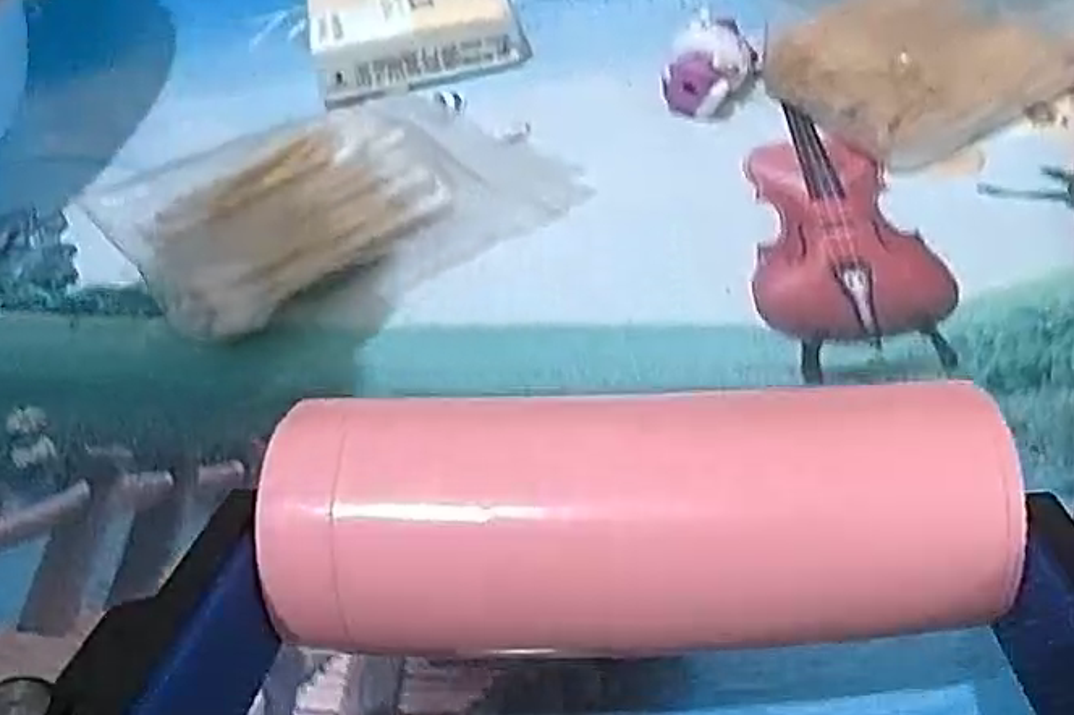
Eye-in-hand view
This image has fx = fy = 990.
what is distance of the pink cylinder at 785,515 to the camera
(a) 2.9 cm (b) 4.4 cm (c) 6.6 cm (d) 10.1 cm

d

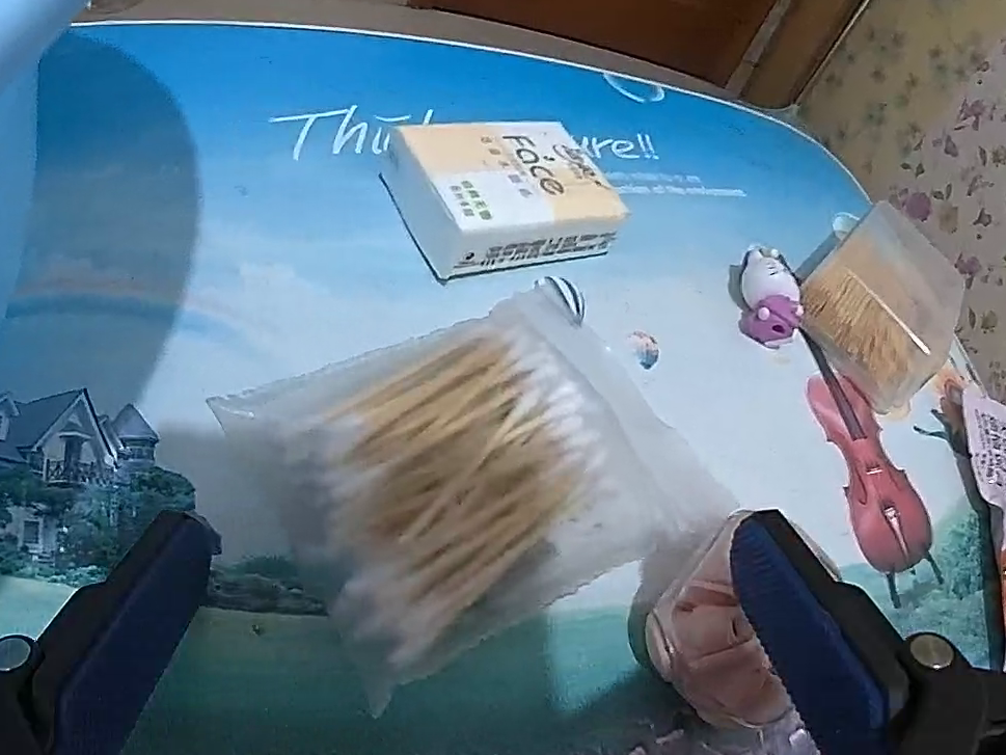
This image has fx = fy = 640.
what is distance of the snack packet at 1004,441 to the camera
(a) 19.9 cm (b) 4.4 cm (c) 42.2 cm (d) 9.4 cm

a

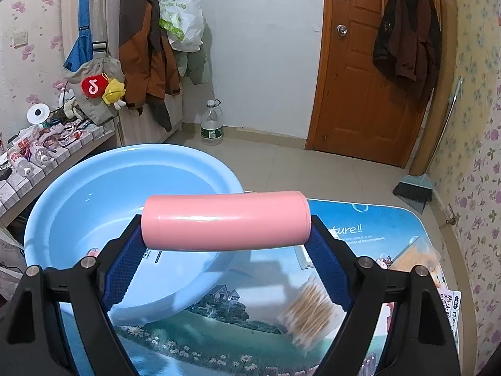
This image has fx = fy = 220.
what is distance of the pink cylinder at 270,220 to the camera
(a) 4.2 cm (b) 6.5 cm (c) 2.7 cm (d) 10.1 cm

d

